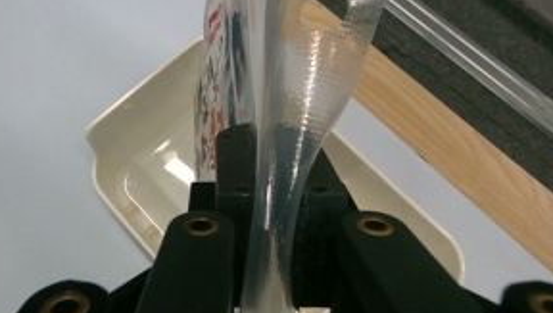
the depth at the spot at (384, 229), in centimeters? Approx. 7.7 cm.
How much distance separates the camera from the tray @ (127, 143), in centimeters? Approx. 31.0 cm.
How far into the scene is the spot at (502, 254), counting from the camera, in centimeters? Approx. 37.1 cm.
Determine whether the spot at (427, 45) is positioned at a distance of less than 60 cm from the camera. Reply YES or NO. NO.
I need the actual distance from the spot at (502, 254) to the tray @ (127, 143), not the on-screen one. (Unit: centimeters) Approx. 31.7 cm.
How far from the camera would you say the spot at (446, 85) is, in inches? Approx. 44.2 in.
